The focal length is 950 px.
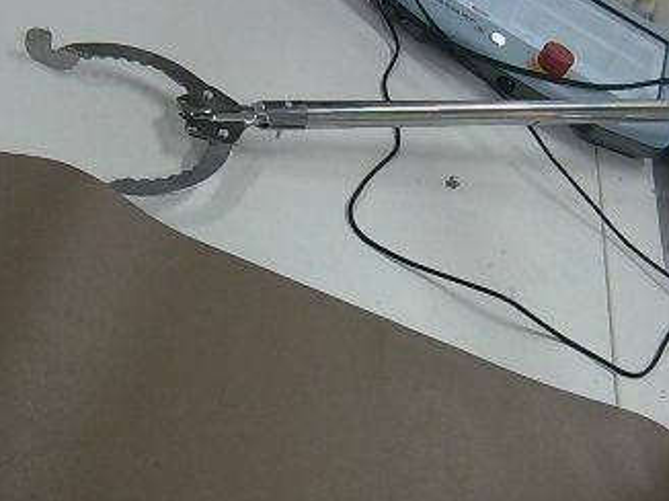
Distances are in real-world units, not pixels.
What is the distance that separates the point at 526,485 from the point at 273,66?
0.42 m

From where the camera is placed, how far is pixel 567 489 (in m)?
0.41

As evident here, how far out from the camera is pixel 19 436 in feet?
1.06

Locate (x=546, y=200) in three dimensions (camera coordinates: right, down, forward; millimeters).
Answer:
(168, -39, 761)

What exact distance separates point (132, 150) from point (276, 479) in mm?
304

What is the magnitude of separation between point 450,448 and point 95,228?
0.575 feet

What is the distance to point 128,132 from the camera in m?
0.61

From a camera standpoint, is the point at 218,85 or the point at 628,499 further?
the point at 218,85

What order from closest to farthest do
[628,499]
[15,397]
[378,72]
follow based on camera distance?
[15,397] < [628,499] < [378,72]

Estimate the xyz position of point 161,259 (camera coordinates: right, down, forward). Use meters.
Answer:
(-0.073, 0.004, 0.402)

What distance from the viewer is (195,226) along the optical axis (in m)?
0.58

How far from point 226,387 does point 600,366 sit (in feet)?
1.17

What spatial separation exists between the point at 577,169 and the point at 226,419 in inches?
20.87

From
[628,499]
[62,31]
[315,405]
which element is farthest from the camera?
[62,31]

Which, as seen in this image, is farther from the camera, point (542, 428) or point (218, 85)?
point (218, 85)

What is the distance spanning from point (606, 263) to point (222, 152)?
31.5 cm

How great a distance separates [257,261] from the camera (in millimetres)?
579

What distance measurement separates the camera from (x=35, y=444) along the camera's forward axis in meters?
0.32

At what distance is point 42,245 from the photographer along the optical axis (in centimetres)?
38.2

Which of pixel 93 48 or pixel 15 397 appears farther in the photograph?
pixel 93 48

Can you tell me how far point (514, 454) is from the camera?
0.41m

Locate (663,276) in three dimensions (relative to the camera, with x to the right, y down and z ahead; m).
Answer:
(0.259, 0.021, 0.755)

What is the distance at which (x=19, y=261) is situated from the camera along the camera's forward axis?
0.37 meters
